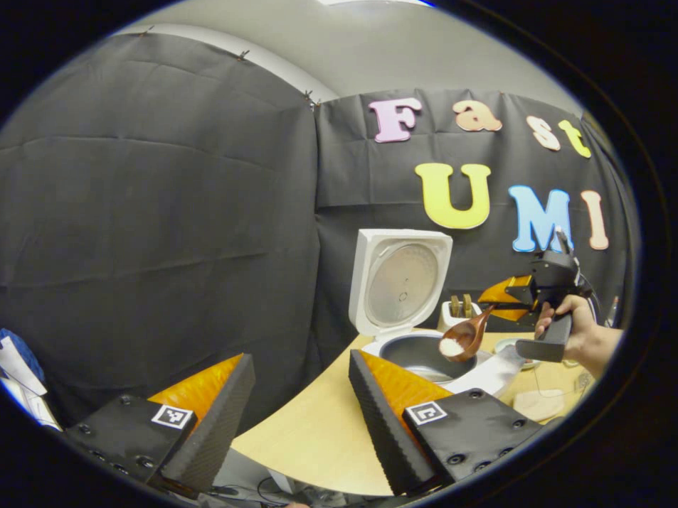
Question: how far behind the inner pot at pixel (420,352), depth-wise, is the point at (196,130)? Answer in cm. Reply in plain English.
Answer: Looks like 7.5 cm.

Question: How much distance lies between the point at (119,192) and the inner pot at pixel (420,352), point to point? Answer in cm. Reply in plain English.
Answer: I get 91.2 cm.

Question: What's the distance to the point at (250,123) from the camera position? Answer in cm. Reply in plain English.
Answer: It's about 79.5 cm away.

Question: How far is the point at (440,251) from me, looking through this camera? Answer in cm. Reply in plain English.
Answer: 52.6 cm.

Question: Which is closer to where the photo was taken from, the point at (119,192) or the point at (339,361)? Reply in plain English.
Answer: The point at (119,192) is closest.

